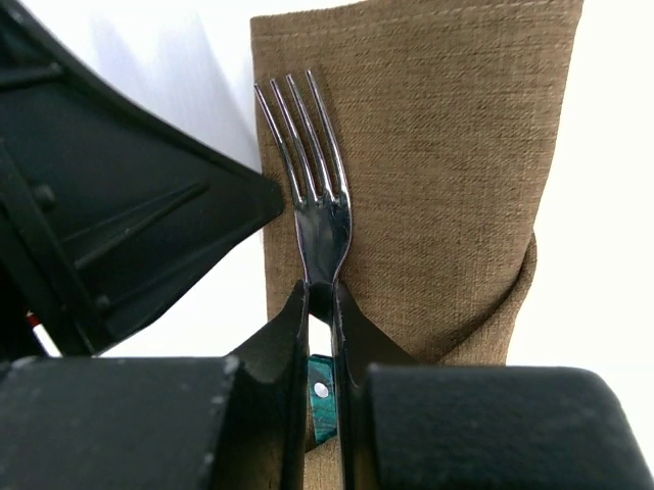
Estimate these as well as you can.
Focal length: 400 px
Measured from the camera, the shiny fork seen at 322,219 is 15 cm away.
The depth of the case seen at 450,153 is 13 cm.
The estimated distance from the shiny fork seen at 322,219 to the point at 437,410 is 12 cm.
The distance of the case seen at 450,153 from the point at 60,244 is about 11 cm.
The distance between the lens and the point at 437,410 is 3 cm.
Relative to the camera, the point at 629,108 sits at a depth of 13 cm.
